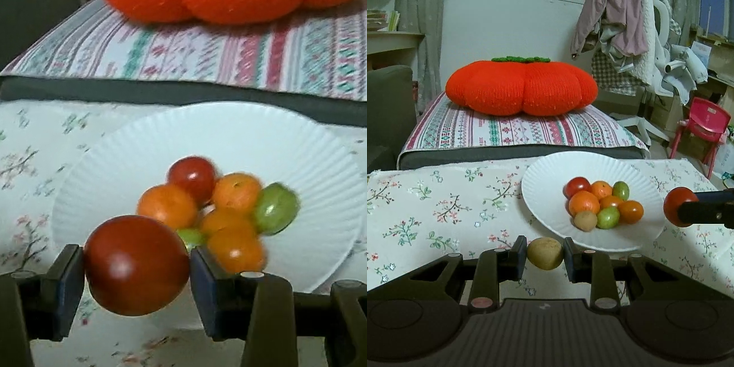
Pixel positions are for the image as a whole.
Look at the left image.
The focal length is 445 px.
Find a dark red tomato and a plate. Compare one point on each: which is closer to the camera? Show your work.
Dark red tomato: pixel (136, 263), depth ~ 13.4 cm
Plate: pixel (318, 165), depth ~ 29.5 cm
Depths: 13.4 < 29.5
Closer to the camera: dark red tomato
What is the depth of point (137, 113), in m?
0.436
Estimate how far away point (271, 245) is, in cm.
27.2
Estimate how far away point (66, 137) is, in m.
0.436
